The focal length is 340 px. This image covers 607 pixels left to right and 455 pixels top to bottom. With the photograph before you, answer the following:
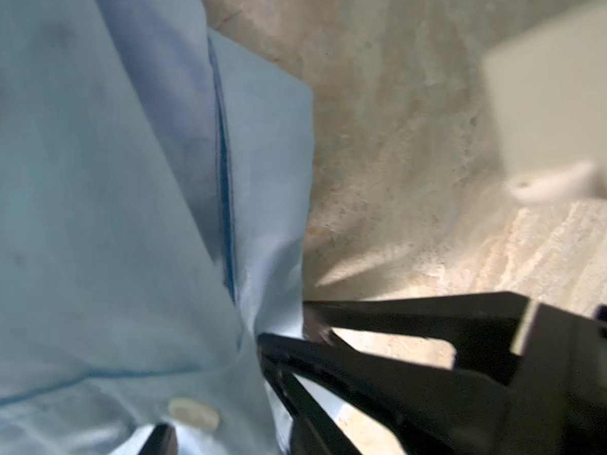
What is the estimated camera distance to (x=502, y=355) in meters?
0.122

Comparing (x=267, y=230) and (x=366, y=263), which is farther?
(x=366, y=263)

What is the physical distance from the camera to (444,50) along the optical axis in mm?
150

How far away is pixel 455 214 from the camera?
7.22 inches

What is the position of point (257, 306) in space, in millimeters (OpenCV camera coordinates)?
(-19, 29, 131)

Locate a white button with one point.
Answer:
[193,413]

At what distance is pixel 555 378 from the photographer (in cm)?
9.6

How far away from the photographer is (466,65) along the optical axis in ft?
0.514

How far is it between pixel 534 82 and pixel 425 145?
0.303 feet

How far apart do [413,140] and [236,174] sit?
8.3 centimetres

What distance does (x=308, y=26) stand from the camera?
123 millimetres

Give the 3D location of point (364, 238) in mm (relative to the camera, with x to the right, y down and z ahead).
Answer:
(26, 5, 165)

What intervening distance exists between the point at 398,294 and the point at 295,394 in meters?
0.084

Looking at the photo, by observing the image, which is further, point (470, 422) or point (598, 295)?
point (598, 295)

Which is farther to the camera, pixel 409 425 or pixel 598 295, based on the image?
pixel 598 295

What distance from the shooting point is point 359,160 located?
0.493ft

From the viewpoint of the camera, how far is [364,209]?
6.30 inches

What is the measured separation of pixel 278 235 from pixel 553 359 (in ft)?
0.268
